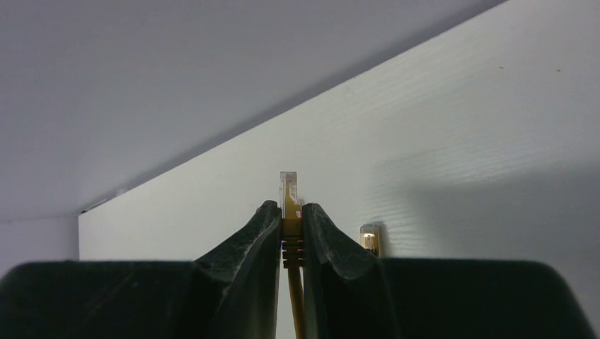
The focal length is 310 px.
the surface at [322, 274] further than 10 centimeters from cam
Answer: no
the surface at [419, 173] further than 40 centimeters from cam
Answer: no
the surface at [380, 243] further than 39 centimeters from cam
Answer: no
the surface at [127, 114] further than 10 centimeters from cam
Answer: yes
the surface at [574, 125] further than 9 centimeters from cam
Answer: yes
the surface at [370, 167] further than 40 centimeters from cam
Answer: no
